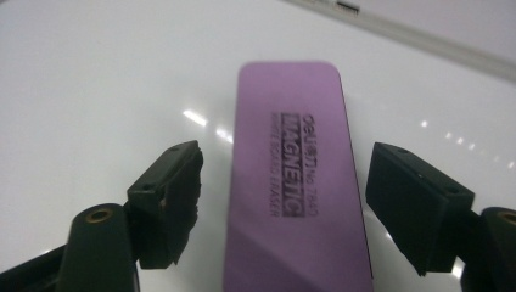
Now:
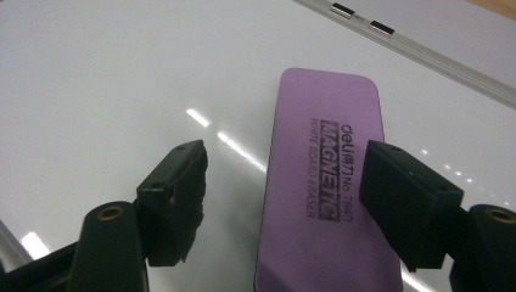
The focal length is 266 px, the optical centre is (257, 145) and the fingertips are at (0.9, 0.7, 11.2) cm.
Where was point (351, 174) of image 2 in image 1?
[314, 167]
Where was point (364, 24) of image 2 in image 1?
[328, 7]
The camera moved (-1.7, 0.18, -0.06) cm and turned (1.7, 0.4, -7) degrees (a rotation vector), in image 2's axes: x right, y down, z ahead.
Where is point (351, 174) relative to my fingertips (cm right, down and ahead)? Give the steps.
Same point in image 1: (314, 167)
Lens distortion: small
Without the rotation = (314, 167) rotated by (-1.7, -0.4, 7) degrees = (309, 182)
Parallax in x = 309 - 351 = -42 px
Pixels from centre = 309 - 257 = 52 px
Depth = (focal length × move right - pixels from centre × move ahead) / parallax = (266 × (-1.7) - 52 × (-0.06)) / (-42) = (-452.2 - (-3.12)) / (-42) = -449.08 / (-42) = 10.7 cm
Right of the camera = (x - centre x) × depth / focal length = (351 - 257) × 10.7 / 266 = 3.8 cm
Down from the camera = (y - centre y) × depth / focal length = (174 - 145) × 10.7 / 266 = 1.2 cm
From the fingertips = (right, down, depth) - fingertips = (3.8, 1.2, 10.7) - (0.9, 0.7, 11.2) = (2.9, 0.5, -0.5) cm
Between the fingers? maybe
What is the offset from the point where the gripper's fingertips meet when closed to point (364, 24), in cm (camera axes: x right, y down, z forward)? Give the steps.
Same point in image 1: (328, 7)
Lens distortion: small
Without the rotation = (328, 7) rotated by (-1.7, -0.4, 7) degrees = (341, 26)
Parallax in x = 341 - 364 = -23 px
Pixels from centre = 341 - 257 = 84 px
Depth = (focal length × move right - pixels from centre × move ahead) / parallax = (266 × (-1.7) - 84 × (-0.06)) / (-23) = (-452.2 - (-5.04)) / (-23) = -447.16 / (-23) = 19.4 cm
Right of the camera = (x - centre x) × depth / focal length = (364 - 257) × 19.4 / 266 = 7.8 cm
Down from the camera = (y - centre y) × depth / focal length = (24 - 145) × 19.4 / 266 = -8.8 cm
From the fingertips = (right, down, depth) - fingertips = (7.8, -8.8, 19.4) - (0.9, 0.7, 11.2) = (6.9, -9.5, 8.2) cm
Between the fingers? no
